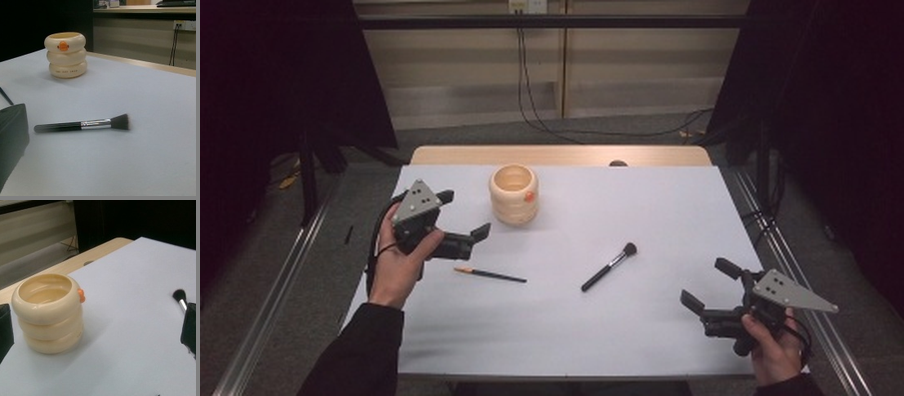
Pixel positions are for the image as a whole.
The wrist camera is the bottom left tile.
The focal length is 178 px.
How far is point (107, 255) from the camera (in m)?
0.557
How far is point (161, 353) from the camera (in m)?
0.272
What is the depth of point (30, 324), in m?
0.246
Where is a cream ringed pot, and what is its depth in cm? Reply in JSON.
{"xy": [48, 311], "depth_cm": 22.7}
